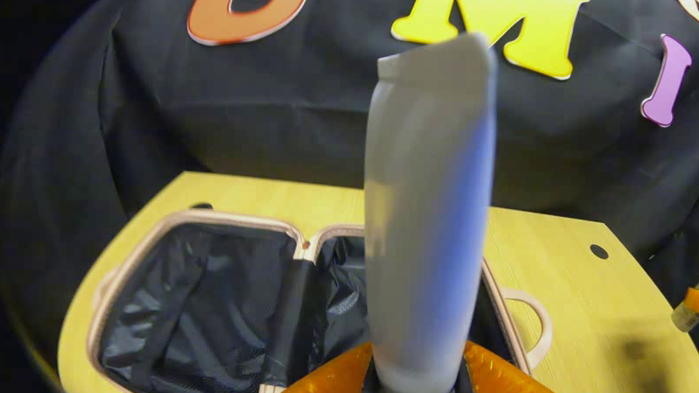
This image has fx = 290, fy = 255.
distant one of the surface at (x=594, y=222), the tall white tube: The surface at (x=594, y=222).
